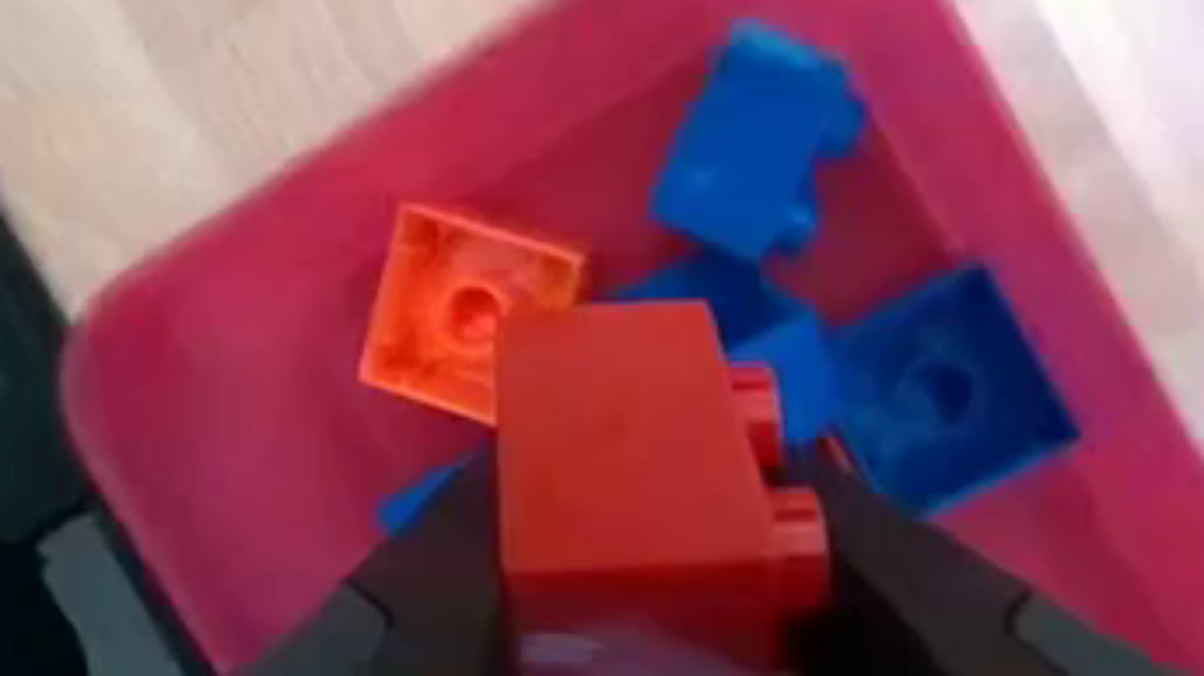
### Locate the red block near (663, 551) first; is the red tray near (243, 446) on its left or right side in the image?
left

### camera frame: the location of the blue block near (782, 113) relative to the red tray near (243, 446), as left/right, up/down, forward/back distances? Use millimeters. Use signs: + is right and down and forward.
[+91, -55, -59]

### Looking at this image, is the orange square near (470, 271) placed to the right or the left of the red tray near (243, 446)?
right

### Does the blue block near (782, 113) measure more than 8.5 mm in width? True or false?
True.

